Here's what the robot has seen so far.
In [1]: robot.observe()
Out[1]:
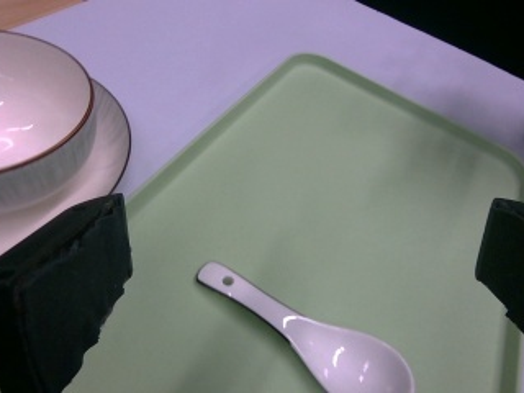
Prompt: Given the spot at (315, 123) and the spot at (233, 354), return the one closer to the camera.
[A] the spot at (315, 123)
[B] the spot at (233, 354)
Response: [B] the spot at (233, 354)

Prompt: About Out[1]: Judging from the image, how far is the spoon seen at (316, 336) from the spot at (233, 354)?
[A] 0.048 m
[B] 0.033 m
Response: [A] 0.048 m

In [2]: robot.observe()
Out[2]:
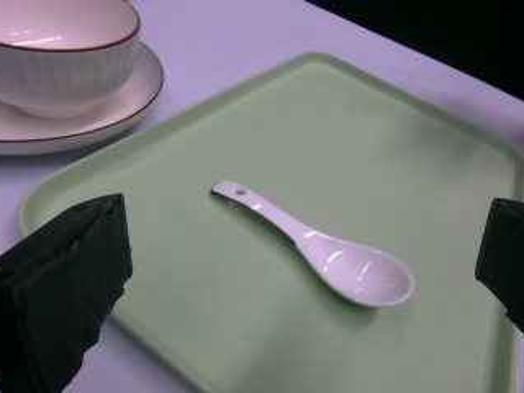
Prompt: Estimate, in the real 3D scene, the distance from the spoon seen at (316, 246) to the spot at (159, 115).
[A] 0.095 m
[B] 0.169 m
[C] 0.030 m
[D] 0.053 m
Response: [B] 0.169 m

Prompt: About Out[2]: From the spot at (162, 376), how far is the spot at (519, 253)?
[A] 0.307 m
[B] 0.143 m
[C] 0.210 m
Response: [B] 0.143 m

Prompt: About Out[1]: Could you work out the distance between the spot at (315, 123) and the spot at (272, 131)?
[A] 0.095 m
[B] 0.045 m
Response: [B] 0.045 m

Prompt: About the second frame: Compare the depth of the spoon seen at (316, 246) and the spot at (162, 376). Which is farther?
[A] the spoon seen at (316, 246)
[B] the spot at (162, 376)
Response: [A] the spoon seen at (316, 246)

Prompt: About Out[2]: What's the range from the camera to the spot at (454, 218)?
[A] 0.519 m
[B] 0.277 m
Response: [B] 0.277 m

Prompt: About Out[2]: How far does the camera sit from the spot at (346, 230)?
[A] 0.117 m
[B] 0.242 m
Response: [B] 0.242 m

